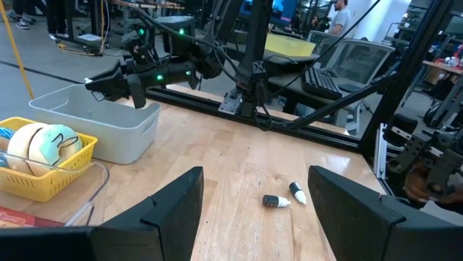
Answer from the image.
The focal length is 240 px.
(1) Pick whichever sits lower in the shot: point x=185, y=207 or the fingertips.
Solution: Point x=185, y=207.
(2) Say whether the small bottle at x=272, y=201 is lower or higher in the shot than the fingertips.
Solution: Lower.
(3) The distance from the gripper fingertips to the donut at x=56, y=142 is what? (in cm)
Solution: 34.3cm.
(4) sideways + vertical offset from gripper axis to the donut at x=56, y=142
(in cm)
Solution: Left 26.3cm, down 7.0cm.
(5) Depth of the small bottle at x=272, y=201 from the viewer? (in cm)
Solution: 41.0cm.
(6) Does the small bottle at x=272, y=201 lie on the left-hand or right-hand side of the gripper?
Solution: Right.
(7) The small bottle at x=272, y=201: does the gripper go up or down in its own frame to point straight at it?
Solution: Down.
